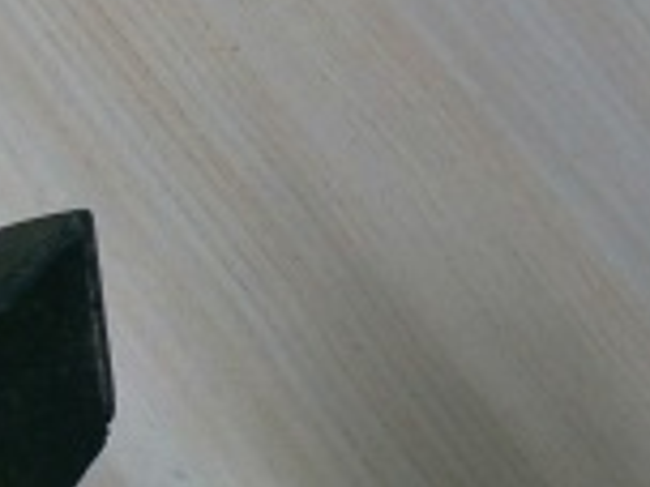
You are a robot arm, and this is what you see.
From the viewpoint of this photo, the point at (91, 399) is 0.094 m away.
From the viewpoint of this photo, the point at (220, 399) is 0.152 m away.
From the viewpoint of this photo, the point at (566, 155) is 0.152 m away.
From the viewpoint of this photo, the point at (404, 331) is 0.151 m away.
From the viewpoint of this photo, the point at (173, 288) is 0.155 m away.
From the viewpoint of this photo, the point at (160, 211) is 0.157 m away.
